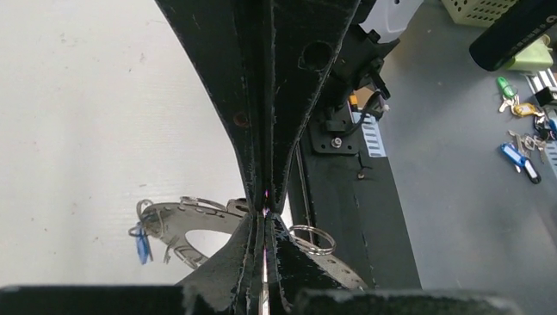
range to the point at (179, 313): 3.1 cm
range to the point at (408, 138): 56.7 cm
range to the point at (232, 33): 9.4 cm
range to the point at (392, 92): 59.9 cm
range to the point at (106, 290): 3.3 cm
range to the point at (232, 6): 8.8 cm
